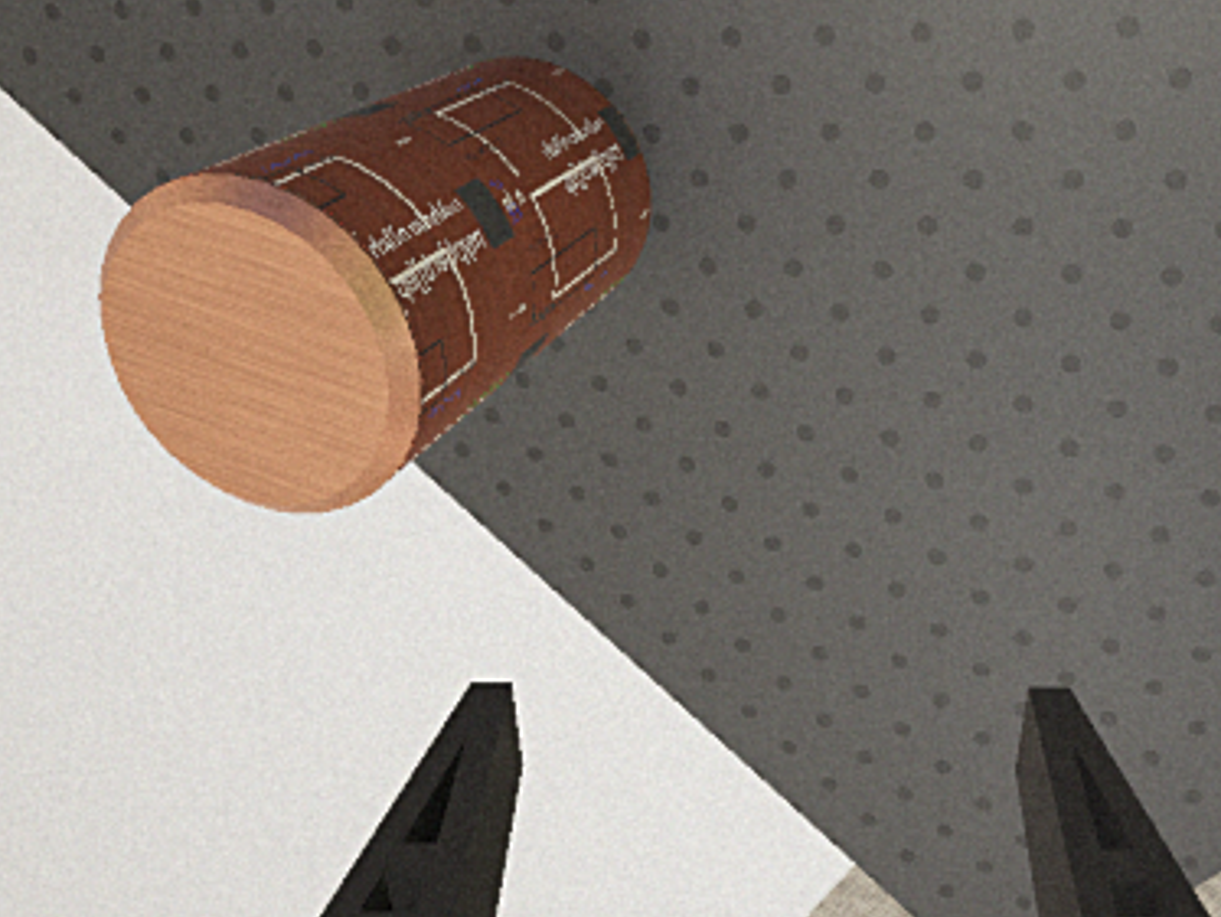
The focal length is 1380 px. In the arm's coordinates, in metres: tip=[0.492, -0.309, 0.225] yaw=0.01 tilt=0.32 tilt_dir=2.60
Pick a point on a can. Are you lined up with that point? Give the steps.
Can: pixel (370, 279)
Spot straight below the gripper: (1034, 159)
Gap right in the picture ~ -0.099 m
Gap up in the picture ~ 0.000 m
Picture right, in the arm's axes = (cos(yaw), sin(yaw)) = (cos(0.01), sin(0.01)) = (1.000, 0.010)
Picture up, in the arm's axes = (-sin(yaw), cos(yaw)) = (-0.010, 1.000)
Move = gap right * picture right + gap up * picture up = -0.099 * (1.000, 0.010) + 0.000 * (-0.010, 1.000) = (-0.099, -0.001) m
Target = tip + move = (0.492, -0.309) + (-0.099, -0.001) = (0.393, -0.310) m
Distance to move = sqrt((-0.099)**2 + (-0.001)**2) = 0.099 m
Lined up (within 0.02 m)? 0.099 >= 0.02, so no
